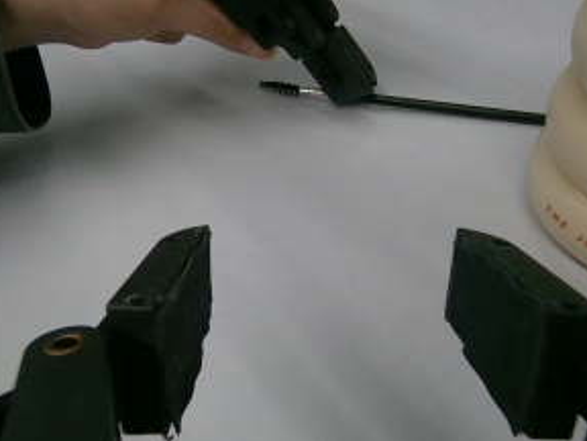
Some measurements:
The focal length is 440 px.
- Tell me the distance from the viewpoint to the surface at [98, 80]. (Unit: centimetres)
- about 35.6 centimetres
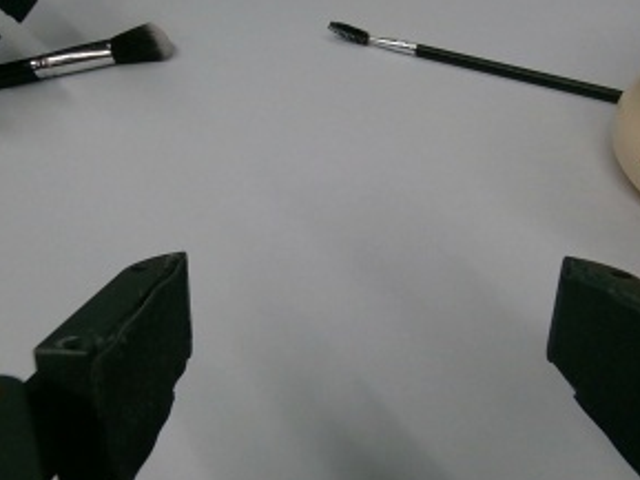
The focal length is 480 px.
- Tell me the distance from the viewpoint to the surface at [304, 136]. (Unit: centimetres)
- about 23.8 centimetres
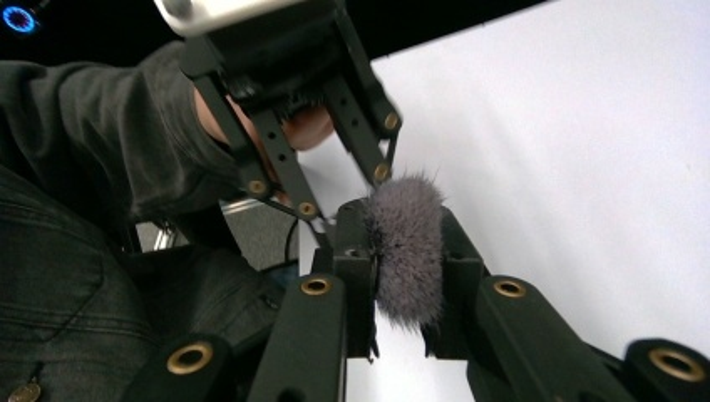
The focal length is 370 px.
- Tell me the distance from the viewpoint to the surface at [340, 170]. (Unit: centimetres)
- about 37.0 centimetres
